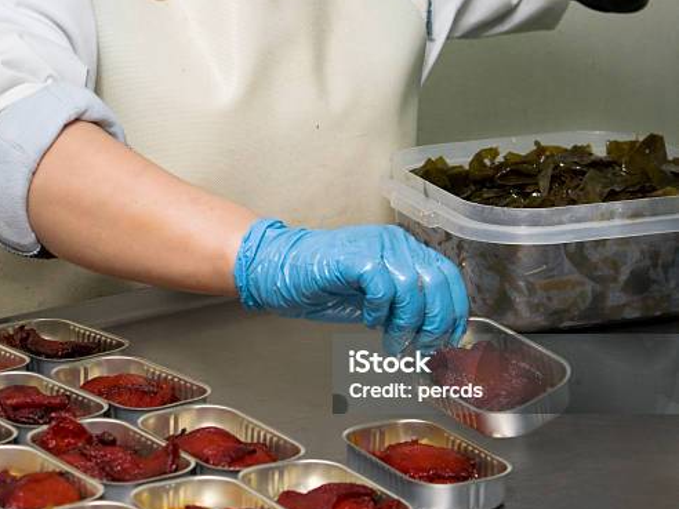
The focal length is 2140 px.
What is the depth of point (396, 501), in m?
1.368
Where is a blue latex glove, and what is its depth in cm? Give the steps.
Position in the image: (353, 280)
Opposite edges: (238, 255), (467, 305)
Apparent size = √((467 − 238)² + (305 − 255)²) = 234 px
Real size ≈ 16.3 cm
Depth = focal length × real size / apparent size = 2140 × 16.3 / 234 = 149.1 cm
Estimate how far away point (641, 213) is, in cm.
168.1
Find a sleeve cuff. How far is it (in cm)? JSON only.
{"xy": [22, 159], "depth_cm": 156.6}
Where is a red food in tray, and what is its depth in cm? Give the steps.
Position in the image: (105, 453)
Opposite edges: (37, 436), (177, 469)
Apparent size = √((177 − 37)² + (469 − 436)²) = 144 px
Real size ≈ 9.5 cm
Depth = focal length × real size / apparent size = 2140 × 9.5 / 144 = 141.2 cm
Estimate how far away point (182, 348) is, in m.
1.682
